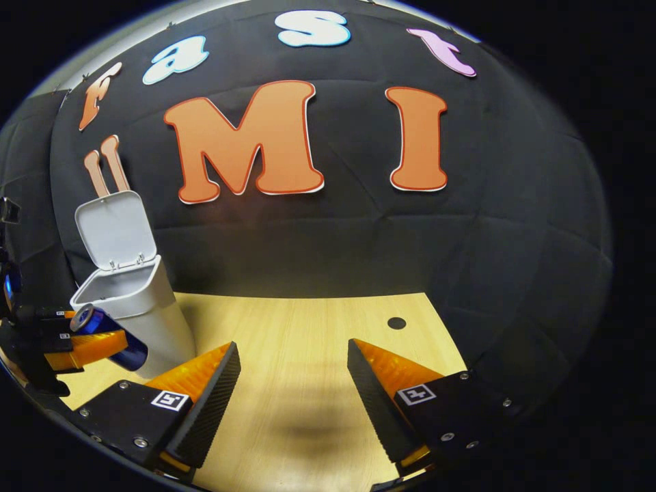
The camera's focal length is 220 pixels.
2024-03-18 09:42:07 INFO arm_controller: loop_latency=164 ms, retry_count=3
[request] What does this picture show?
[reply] A wide-angle view shows black and orange gripper fingers over a wooden tabletop, with a small white bin, a blue can held by another gripper at the left, and colourful letters on a black cloth backdrop.
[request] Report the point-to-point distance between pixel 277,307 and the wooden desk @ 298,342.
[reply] The estimated distance from the wooden desk @ 298,342 to pixel 277,307 is 0.170 m.
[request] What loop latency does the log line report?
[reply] The log line reports a loop latency of 164 ms.
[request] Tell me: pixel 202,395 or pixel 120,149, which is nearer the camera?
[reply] When pixel 202,395 and pixel 120,149 are compared by distance to the camera, the closer is pixel 202,395.
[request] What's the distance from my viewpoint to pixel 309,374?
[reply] From the lens, pixel 309,374 is about 0.395 m away.
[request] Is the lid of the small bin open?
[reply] Yes, the lid of the small bin is open.
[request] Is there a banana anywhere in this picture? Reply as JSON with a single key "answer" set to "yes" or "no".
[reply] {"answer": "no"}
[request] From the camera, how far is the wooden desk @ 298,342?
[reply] By my estimate, the wooden desk @ 298,342 is 0.497 m from the camera.
